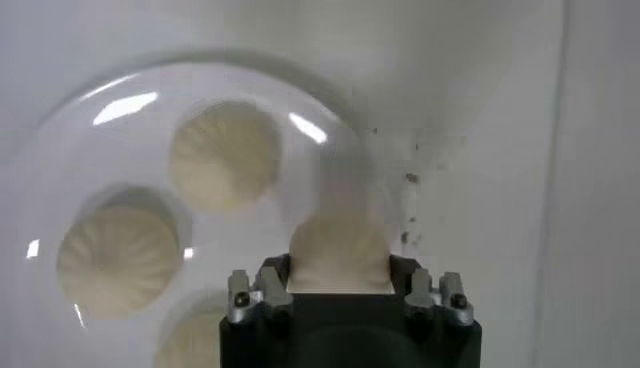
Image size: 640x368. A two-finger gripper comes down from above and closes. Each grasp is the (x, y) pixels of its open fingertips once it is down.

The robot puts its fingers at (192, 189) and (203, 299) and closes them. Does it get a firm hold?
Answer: No

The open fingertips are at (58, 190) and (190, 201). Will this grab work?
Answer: No

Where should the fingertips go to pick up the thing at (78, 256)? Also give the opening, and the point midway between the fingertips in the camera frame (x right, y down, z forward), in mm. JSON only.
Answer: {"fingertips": [[75, 214], [168, 296]], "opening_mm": 90, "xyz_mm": [-151, 54, 246]}

